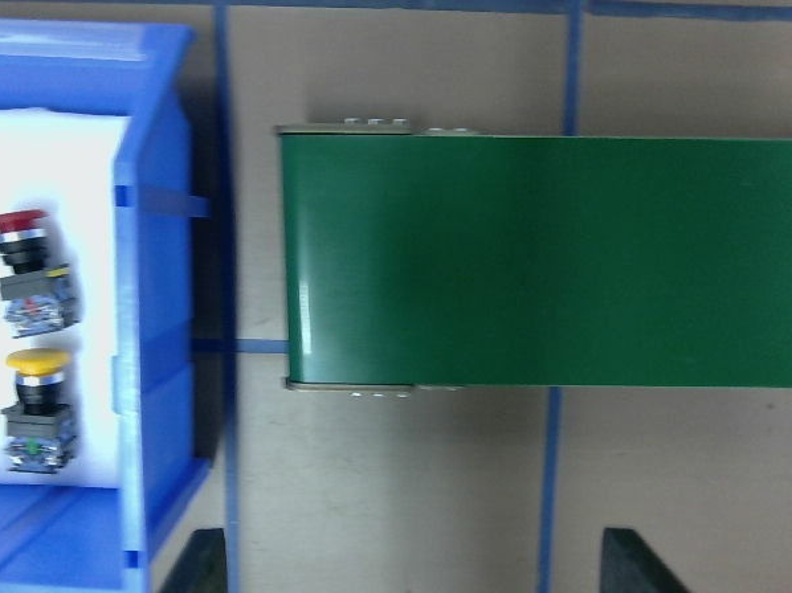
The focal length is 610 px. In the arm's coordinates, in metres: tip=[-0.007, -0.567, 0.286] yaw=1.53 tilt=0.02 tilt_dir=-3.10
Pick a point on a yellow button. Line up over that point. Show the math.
Yellow button: pixel (37, 363)
Spot straight below the gripper: (395, 378)
Offset right in the image ≈ -0.229 m
Offset up in the image ≈ 0.013 m
Image right, in the arm's axes = (cos(yaw), sin(yaw)) = (cos(1.53), sin(1.53)) = (0.041, 0.999)
Image up, in the arm's axes = (-sin(yaw), cos(yaw)) = (-0.999, 0.041)
Move = offset right * image right + offset up * image up = -0.229 * (0.041, 0.999) + 0.013 * (-0.999, 0.041) = (-0.022, -0.228) m
New position = tip + move = (-0.007, -0.567) + (-0.022, -0.228) = (-0.029, -0.795) m
Distance to move = sqrt((-0.022)^2 + (-0.228)^2) = 0.229 m
Lined up already (within 0.02 m)? 0.229 >= 0.02, so no
